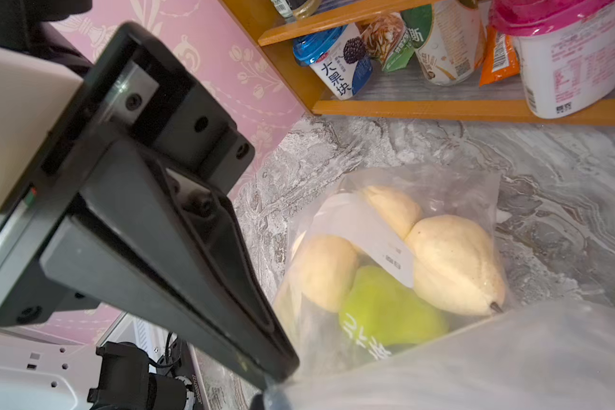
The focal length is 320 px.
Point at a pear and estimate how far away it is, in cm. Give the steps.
Location: (460, 284)
Edge pixels: (414, 274), (497, 258)
Apparent span = sqrt((497 - 414)**2 + (274 - 258)**2) = 85 px
Actual span ~ 6.2 cm
Distance from the camera = focal length * actual span / apparent span = 320 * 6.2 / 85 = 23.3 cm
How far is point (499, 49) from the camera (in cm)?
33.7
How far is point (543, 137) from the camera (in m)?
0.307
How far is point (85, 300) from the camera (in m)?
0.122
